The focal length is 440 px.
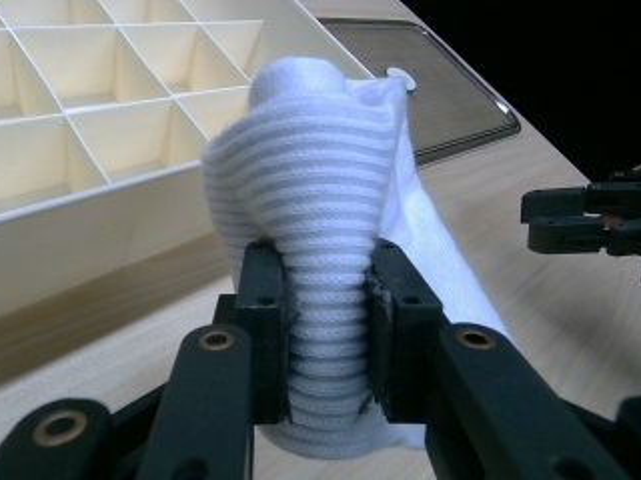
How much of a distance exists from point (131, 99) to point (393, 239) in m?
0.206

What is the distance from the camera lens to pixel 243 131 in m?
0.091

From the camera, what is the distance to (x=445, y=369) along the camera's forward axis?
67 mm

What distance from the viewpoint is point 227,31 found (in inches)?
11.66

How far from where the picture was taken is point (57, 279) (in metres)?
0.171

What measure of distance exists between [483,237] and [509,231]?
0.040 meters

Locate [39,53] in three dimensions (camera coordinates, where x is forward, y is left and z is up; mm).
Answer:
(221, 152, 101)

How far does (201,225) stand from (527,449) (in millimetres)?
191

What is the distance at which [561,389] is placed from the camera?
0.307 metres

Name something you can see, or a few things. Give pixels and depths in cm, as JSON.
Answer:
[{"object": "white ribbed sock", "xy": [331, 231], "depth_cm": 9.1}, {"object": "cream divided box", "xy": [11, 231], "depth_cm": 12.7}]

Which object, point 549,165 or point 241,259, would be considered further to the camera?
point 549,165

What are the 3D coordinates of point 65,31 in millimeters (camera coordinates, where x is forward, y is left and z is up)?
(222, 138, 113)

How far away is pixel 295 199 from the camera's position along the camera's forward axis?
9.0cm

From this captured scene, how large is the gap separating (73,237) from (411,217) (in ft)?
0.389

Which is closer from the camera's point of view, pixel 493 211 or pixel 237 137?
pixel 237 137

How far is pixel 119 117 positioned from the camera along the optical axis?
209 millimetres

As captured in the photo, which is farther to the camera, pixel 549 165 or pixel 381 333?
pixel 549 165

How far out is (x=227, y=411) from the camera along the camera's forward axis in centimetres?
5.4
